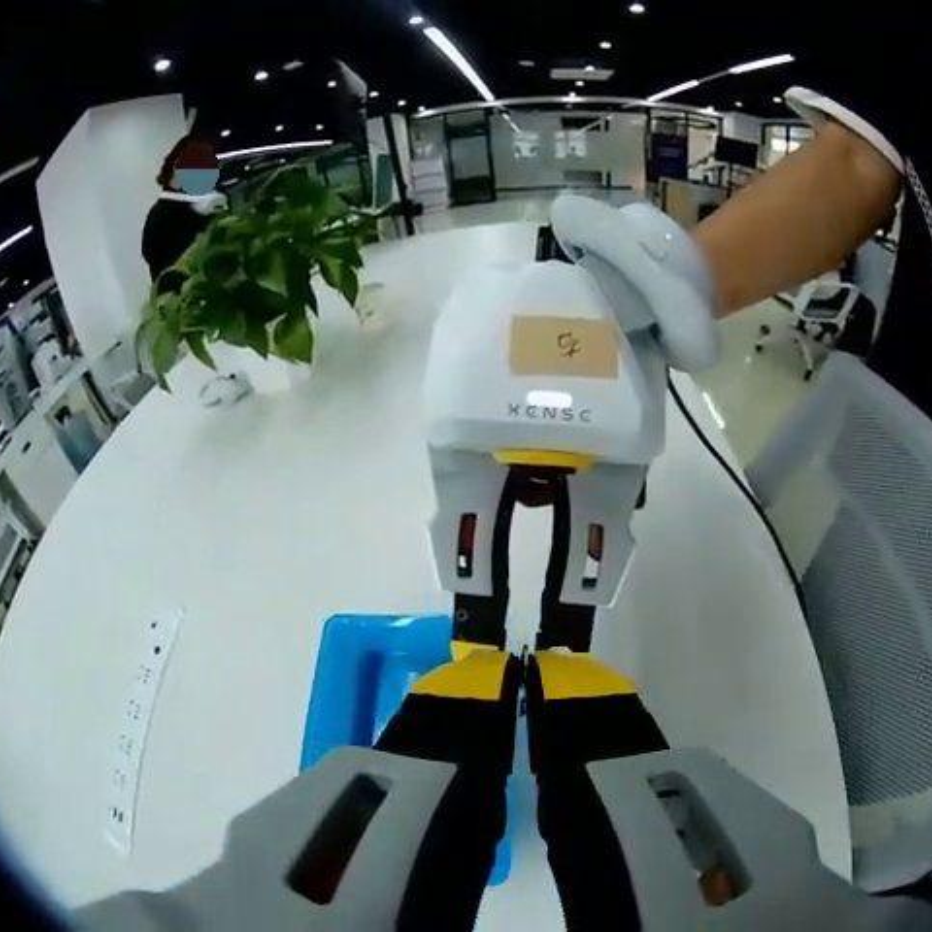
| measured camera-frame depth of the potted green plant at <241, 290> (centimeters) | 40.3 |
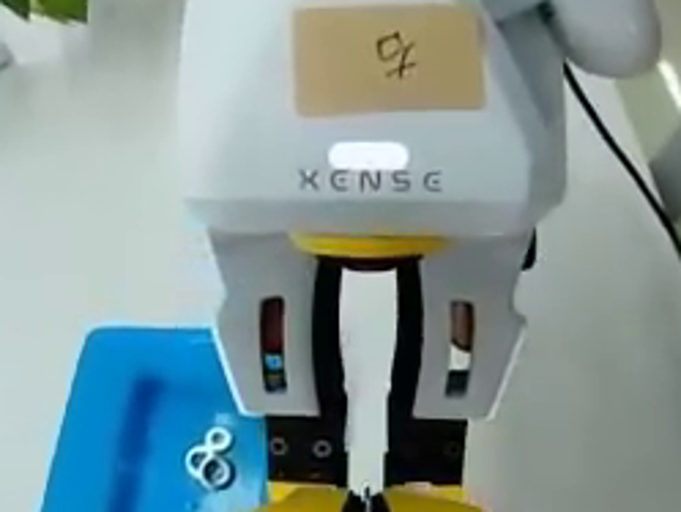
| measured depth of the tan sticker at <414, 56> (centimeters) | 7.4 |
